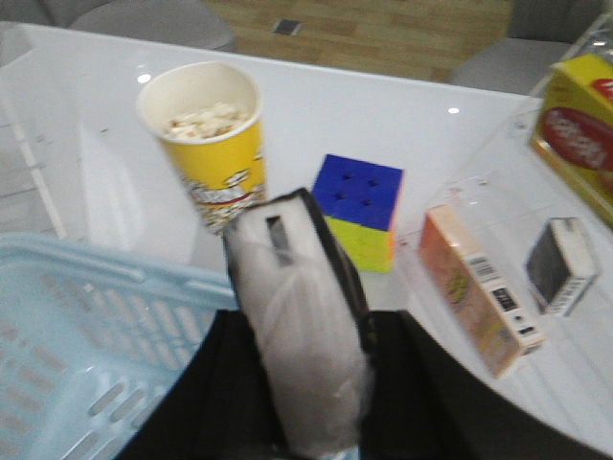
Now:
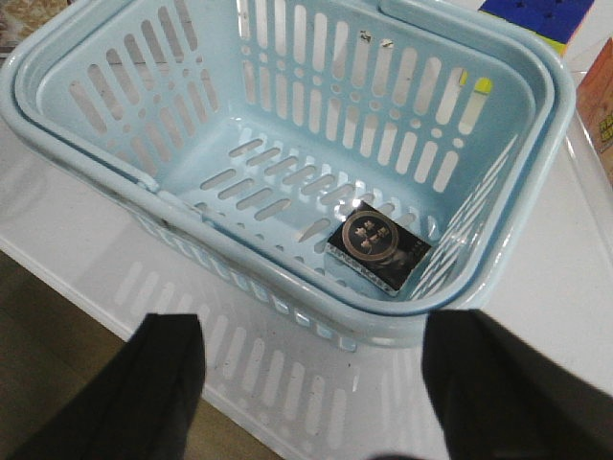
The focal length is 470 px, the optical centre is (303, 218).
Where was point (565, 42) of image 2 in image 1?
[387, 229]
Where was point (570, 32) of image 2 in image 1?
[388, 218]
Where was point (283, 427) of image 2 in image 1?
out of view
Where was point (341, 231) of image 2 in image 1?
out of view
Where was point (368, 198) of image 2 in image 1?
hidden
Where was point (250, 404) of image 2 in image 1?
out of view
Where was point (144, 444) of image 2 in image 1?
on the gripper
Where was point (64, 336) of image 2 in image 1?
out of view
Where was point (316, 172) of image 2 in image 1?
hidden
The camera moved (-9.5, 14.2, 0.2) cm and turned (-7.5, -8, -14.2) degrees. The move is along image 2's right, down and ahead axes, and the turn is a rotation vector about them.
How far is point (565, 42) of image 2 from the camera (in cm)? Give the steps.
Match in image 1: (387, 229)
Lens distortion: small
With the camera's turn undone = (387, 229) rotated by (7.5, 8, 14.2) degrees = (459, 197)
Parallax in y = 197 - 42 = 155 px
Pixels from centre = 197 - 218 = -21 px
Depth = (focal length × move down - pixels from centre × move ahead) / parallax = (470 × 14.2 - (-21) × 0.2) / 155 = (6674 - (-4.2)) / 155 = 6678.2 / 155 = 43.1 cm
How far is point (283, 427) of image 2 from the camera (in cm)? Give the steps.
Match in image 1: out of view, so can't triangulate
Estimated depth ≈ 36.3 cm
